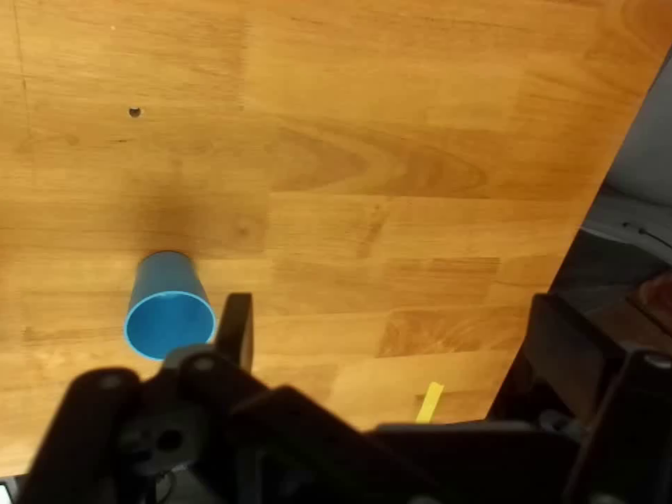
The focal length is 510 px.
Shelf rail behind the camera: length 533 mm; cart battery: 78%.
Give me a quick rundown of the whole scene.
A wrist or gripper camera looks down at a wood-grain tabletop, with dark gripper parts along the bottom of the frame. A blue cup sits at the lower left and a small yellow strip lies near the table's lower edge. Beyond the right edge of the table is a dark, cluttered background.
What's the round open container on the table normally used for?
Holding drinks
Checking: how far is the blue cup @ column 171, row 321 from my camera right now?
Approximately 0.488 meters.
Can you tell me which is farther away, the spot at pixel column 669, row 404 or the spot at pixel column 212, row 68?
The spot at pixel column 212, row 68 is further away.
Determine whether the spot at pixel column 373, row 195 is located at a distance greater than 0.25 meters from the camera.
yes
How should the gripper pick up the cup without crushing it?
Close the jaws gently around its sides and stop as soon as the grip is secure.
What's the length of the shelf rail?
533 mm
